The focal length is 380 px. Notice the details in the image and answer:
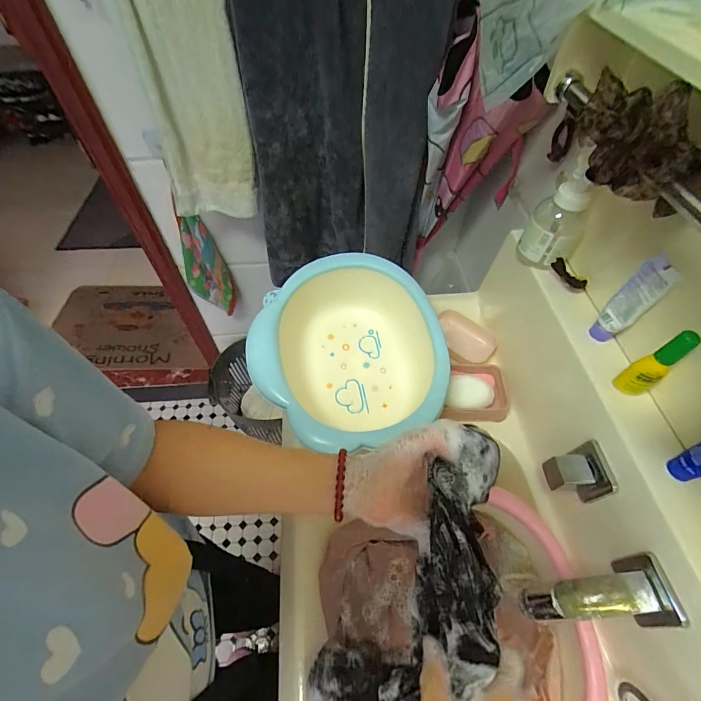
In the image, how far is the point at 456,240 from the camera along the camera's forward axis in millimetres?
1059

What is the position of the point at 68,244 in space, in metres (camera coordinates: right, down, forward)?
(-1.521, -0.571, 2.039)

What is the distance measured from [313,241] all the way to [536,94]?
54.1 cm

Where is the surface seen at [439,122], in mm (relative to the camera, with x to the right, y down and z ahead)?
(148, -380, 630)

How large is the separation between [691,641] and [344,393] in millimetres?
475

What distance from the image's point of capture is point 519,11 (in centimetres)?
36.3

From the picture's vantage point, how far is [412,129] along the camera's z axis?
0.690 metres

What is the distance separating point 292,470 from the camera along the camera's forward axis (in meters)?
0.345

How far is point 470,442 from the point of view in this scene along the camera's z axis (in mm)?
332

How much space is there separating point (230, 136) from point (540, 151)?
53.9 cm

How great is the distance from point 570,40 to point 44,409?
0.572m

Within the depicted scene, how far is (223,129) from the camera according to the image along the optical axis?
664mm

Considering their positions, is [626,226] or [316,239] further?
[316,239]

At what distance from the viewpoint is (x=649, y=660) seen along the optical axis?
38.9cm

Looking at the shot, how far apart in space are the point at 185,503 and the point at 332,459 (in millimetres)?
132

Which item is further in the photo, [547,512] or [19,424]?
[547,512]

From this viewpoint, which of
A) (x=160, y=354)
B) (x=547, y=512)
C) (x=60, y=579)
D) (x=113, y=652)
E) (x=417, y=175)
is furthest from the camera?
(x=160, y=354)

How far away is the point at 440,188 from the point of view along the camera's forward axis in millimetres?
784

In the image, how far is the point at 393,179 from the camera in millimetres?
775

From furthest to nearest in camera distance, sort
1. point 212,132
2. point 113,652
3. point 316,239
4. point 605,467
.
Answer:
point 316,239 → point 212,132 → point 605,467 → point 113,652

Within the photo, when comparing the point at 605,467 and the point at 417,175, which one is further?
the point at 417,175

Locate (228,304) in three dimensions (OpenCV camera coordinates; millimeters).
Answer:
(-356, -133, 1099)

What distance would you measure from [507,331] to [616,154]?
0.402 meters
